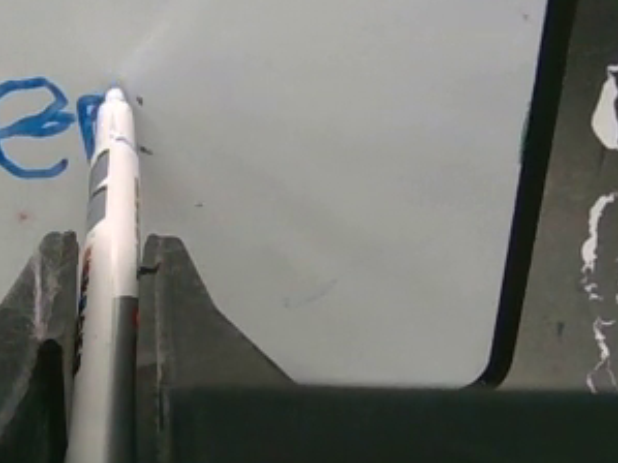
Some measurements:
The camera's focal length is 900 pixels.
(1) i need the depth for point 294,368
(Unit: centimetres) Number only.
Solution: 26
(2) Quick check: how far is point 294,368 from point 263,215 (centimetres)? Number only.
Solution: 5
(3) Find the distance between point 170,273 and the camera. (Unit: centimetres) Number only.
Solution: 12
(4) which one closer to camera, point 288,271 or point 135,69?
Solution: point 135,69
(5) Does point 451,377 fall at a range of less than 20 centimetres from the camera?
Solution: No
